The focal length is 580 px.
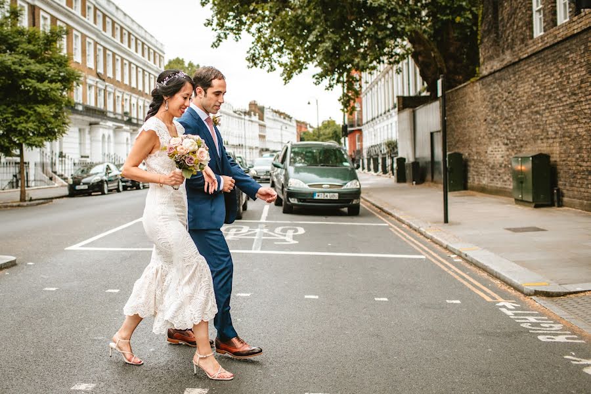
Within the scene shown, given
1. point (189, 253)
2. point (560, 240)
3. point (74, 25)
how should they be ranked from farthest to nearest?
point (74, 25), point (560, 240), point (189, 253)

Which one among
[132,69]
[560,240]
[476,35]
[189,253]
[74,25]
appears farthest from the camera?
[132,69]

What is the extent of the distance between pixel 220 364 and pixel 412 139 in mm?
26106

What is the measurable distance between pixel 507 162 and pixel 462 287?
11511 millimetres

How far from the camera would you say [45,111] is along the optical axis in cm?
1975

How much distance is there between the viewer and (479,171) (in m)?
19.8

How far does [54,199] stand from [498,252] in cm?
2053

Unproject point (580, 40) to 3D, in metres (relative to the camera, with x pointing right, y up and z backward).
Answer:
(6.05, 3.32, -12.38)

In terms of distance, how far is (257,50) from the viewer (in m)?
25.5

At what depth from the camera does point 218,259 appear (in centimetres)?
392

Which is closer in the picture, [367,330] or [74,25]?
[367,330]

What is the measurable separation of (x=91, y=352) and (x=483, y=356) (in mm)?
2765

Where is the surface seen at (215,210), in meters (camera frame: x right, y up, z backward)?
(-0.53, -0.09, -3.89)

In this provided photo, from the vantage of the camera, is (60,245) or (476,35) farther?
(476,35)

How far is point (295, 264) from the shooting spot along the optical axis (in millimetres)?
7766

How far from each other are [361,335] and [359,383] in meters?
1.06

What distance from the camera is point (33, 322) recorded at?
4891 mm

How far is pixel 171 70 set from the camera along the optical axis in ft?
12.2

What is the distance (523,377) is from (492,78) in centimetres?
1587

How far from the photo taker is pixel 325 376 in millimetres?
3660

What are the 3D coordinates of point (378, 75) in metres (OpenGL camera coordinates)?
(7.61, 11.10, -53.47)

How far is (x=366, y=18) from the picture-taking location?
20.2 m

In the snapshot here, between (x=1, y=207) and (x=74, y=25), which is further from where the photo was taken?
(x=74, y=25)
